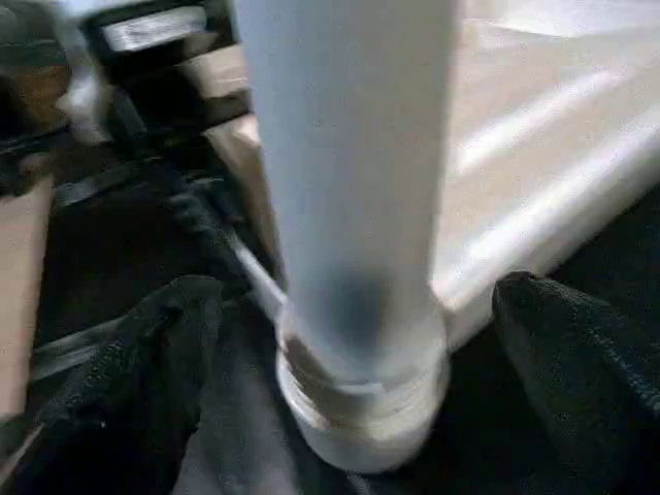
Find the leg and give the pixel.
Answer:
(351,206)

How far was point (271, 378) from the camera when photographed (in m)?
0.183

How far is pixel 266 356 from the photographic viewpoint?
0.192 m

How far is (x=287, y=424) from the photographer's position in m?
0.167
